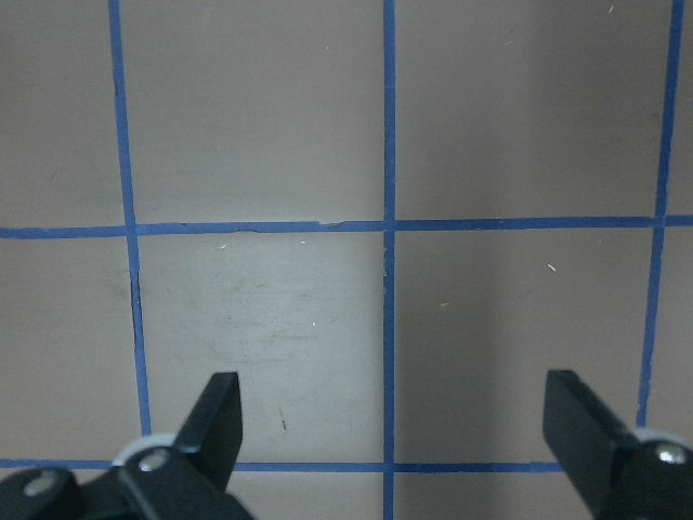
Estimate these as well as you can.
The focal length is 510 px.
The z-distance from the camera to point x=14, y=34 is 0.448 m.
A straight line from point x=366, y=499 to point x=391, y=254 would be 0.249 m long.
Along the camera's viewing axis, point x=165, y=76 is 0.449 m out.
The estimated distance from point x=599, y=156 to point x=502, y=449 is 0.287 m.
Measured point to point, point x=165, y=76 and point x=536, y=413 are 0.462 m apart.
Looking through the camera, point x=366, y=499 is about 0.504 m away.
In this image, the depth of point x=599, y=156 is roughly 0.444 m.
